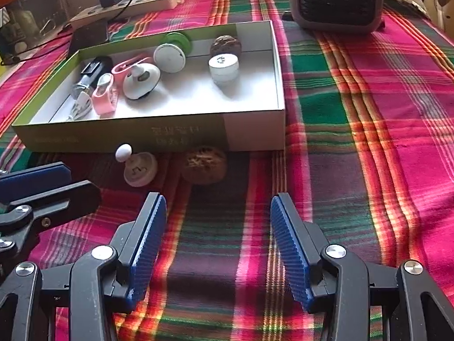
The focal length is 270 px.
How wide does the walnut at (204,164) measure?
1.0 inches.
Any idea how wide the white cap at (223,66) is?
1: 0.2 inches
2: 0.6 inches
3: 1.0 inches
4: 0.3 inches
3
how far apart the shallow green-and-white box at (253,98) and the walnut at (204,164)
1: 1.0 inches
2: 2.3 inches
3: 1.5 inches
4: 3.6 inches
4
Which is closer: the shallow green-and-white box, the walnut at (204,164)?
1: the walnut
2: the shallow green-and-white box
1
